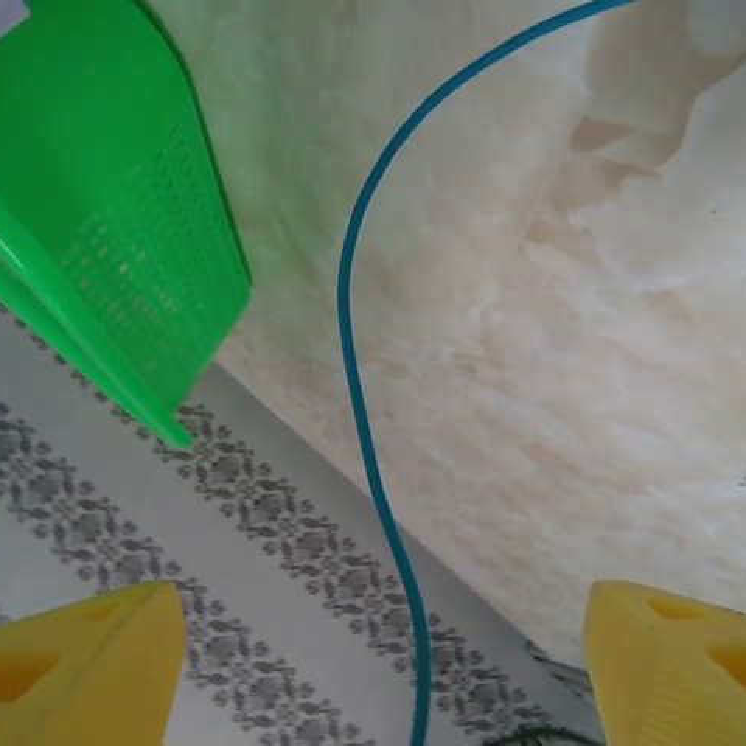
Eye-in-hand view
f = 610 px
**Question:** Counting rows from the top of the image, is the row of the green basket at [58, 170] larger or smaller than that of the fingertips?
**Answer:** smaller

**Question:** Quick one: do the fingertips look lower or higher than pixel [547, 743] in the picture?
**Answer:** higher

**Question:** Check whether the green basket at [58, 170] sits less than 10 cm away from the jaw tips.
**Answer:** no

